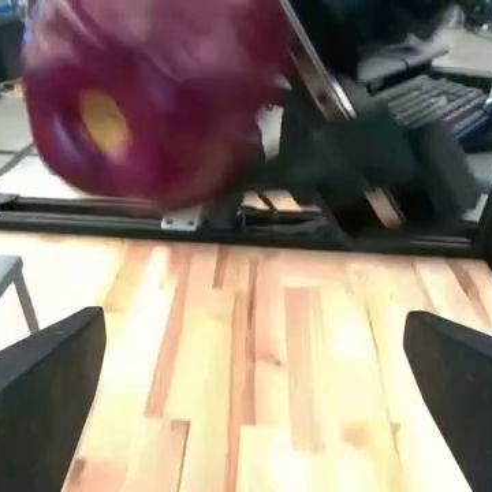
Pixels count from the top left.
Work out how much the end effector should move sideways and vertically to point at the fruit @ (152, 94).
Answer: left by 1.0 inches, up by 2.1 inches
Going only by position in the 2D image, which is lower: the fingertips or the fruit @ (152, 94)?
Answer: the fingertips
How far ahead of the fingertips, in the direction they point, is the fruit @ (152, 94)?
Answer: 0.8 inches
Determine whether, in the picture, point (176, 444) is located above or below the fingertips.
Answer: below
